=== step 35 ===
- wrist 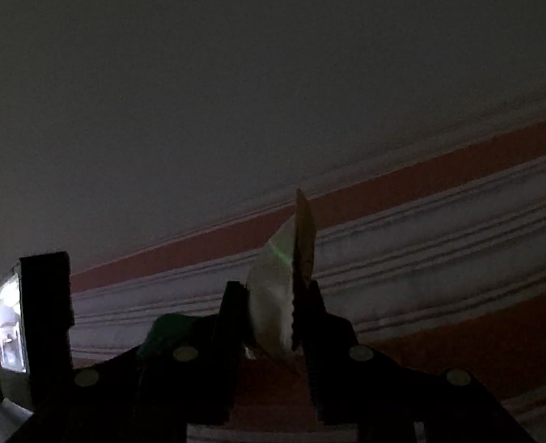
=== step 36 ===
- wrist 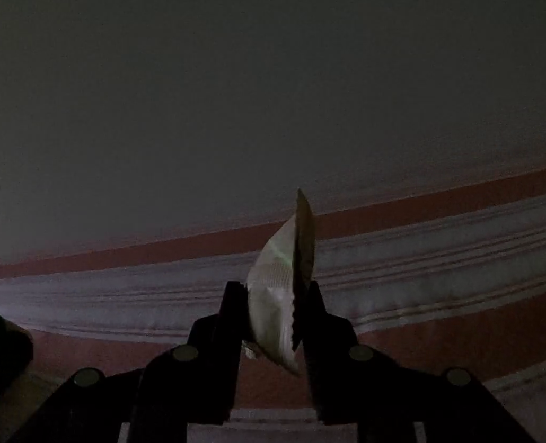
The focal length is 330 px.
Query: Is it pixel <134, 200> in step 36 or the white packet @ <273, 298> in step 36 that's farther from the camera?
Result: pixel <134, 200> in step 36
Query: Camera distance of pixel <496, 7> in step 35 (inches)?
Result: around 9.8in
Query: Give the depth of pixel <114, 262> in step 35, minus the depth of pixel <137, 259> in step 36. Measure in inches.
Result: 4.0in
